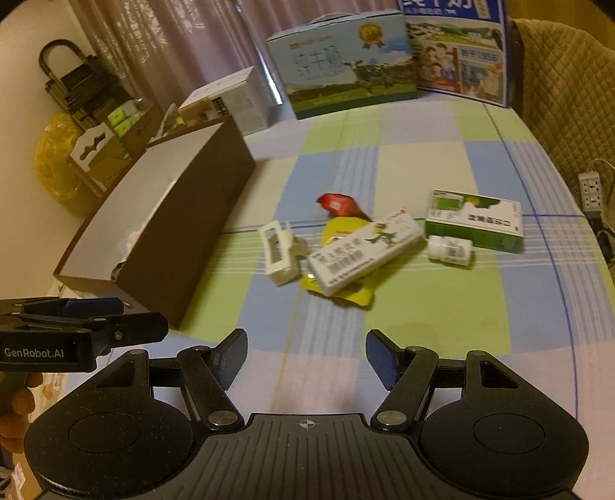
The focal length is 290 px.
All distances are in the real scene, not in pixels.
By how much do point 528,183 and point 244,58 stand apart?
148.1 centimetres

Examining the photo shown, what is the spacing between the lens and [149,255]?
11.61 inches

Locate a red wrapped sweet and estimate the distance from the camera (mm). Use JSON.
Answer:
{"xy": [336, 203], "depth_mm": 340}

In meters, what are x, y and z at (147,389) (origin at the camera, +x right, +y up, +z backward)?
(-0.043, -0.033, -0.063)

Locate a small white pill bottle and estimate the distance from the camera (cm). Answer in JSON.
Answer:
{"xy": [450, 250], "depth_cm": 26.6}

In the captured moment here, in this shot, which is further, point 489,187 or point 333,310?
point 489,187

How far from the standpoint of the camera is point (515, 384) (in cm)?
6.0

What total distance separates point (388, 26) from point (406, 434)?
0.591 metres

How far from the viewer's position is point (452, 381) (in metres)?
0.079

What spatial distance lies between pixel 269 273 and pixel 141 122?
124.6 centimetres

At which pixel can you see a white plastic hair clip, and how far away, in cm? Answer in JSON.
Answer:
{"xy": [279, 252], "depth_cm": 33.7}

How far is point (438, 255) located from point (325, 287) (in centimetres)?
12.3

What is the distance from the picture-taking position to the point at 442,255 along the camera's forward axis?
273 millimetres

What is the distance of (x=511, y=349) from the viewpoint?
8.18 inches

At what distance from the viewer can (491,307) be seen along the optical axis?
0.239 metres

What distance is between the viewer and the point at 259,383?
26.8 centimetres

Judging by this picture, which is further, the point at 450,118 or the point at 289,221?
the point at 450,118

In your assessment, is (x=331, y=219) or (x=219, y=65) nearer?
(x=331, y=219)

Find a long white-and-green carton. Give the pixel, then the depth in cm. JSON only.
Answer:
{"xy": [365, 252], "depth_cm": 27.7}

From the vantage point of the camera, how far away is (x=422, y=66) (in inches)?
18.39

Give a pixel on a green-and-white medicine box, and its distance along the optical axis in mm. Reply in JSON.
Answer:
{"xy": [475, 221], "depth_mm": 266}

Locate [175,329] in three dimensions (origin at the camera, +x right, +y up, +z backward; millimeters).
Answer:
(-174, -83, -342)
